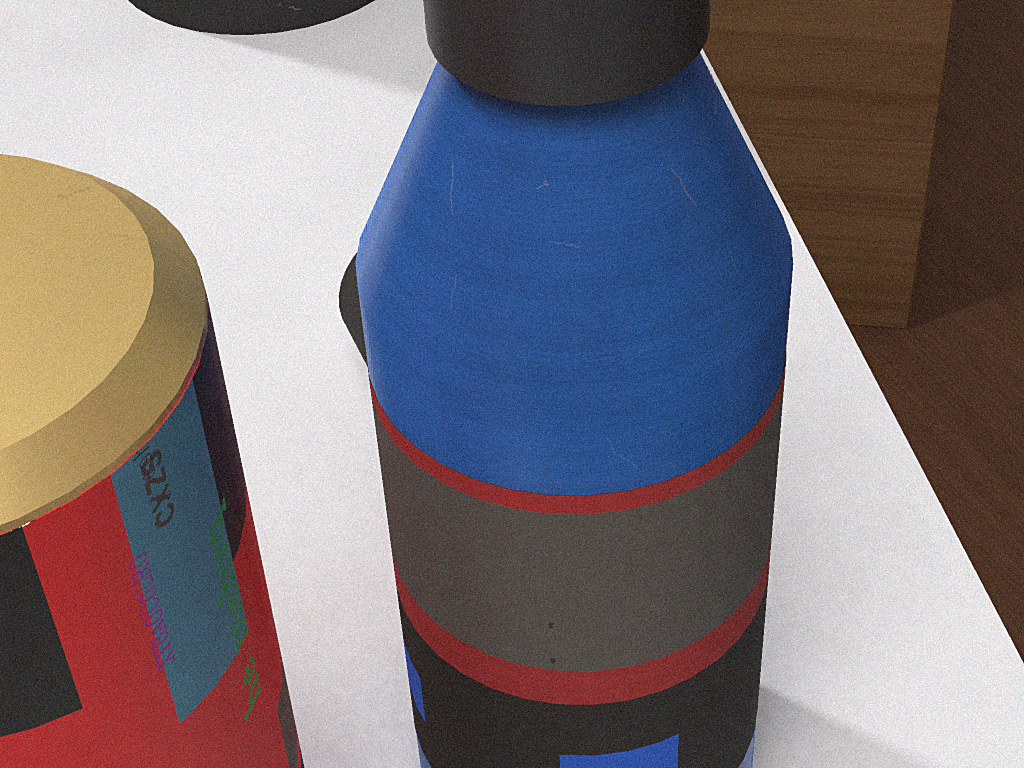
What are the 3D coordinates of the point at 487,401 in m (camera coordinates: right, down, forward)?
(-0.003, 0.002, 0.204)

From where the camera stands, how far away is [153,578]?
169 millimetres

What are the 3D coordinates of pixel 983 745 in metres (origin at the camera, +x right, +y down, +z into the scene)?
(0.073, 0.056, 0.288)

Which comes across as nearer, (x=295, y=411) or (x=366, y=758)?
(x=366, y=758)

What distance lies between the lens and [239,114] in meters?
0.42

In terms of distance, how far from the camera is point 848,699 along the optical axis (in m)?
0.29

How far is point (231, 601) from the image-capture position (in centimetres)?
18.5

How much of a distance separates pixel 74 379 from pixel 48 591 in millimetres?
18

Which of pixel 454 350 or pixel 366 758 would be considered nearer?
pixel 454 350

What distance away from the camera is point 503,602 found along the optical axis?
227 mm

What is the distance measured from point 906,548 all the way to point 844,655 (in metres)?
0.03

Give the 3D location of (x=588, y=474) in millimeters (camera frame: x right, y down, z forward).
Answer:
(9, 10, 209)

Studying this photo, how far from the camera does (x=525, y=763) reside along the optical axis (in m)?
0.25

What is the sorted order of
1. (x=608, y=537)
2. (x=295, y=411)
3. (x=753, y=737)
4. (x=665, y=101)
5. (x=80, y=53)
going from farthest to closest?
(x=80, y=53) → (x=295, y=411) → (x=753, y=737) → (x=608, y=537) → (x=665, y=101)

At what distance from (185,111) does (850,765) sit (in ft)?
0.71

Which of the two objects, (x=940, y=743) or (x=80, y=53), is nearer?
(x=940, y=743)

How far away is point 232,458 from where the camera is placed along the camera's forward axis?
0.18m

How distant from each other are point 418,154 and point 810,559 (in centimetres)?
13.9

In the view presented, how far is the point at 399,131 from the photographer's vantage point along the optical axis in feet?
1.34

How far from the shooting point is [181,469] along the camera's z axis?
0.550 feet

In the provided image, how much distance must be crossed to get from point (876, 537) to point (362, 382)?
10.0cm

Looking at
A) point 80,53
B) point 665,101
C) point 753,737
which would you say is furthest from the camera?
point 80,53
